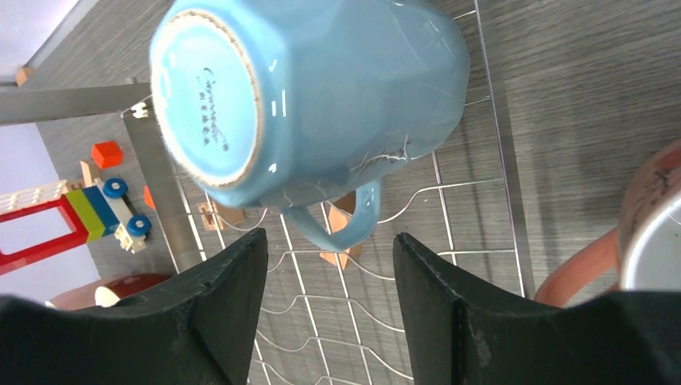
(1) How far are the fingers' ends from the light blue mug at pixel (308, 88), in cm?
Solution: Distance is 7.7 cm.
